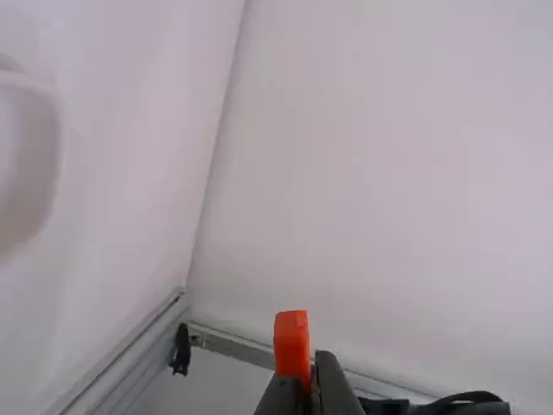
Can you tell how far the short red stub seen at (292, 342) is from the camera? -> 3.0 in
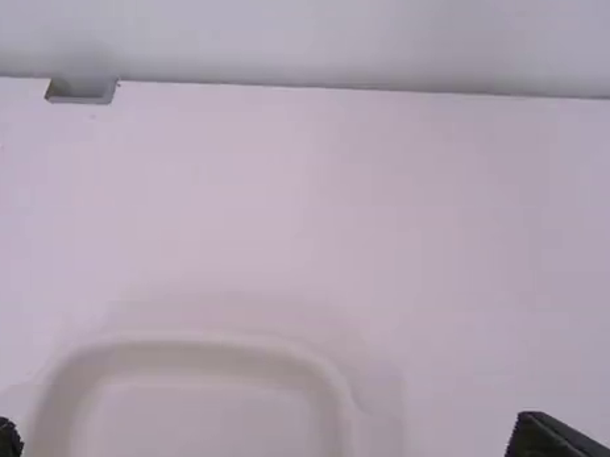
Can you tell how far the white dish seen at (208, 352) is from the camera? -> 12.5 in
